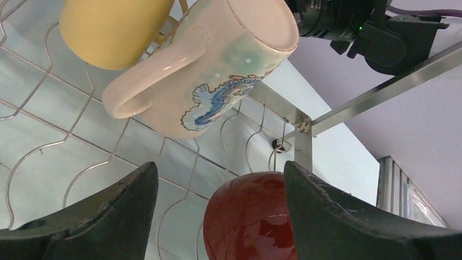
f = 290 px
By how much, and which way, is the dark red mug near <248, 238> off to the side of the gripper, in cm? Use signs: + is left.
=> -2.2
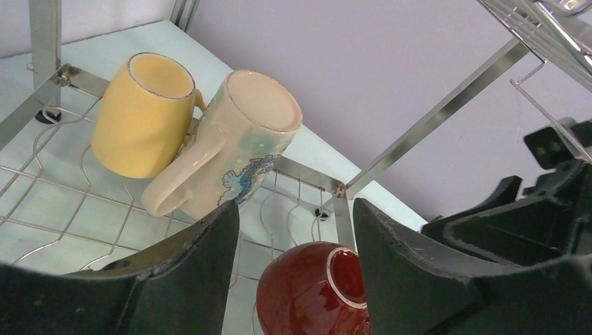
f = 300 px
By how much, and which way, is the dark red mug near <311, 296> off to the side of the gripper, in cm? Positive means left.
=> -1.4
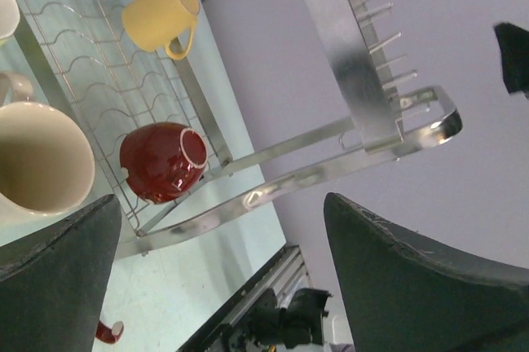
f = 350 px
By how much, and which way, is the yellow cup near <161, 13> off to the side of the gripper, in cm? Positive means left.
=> 9.2
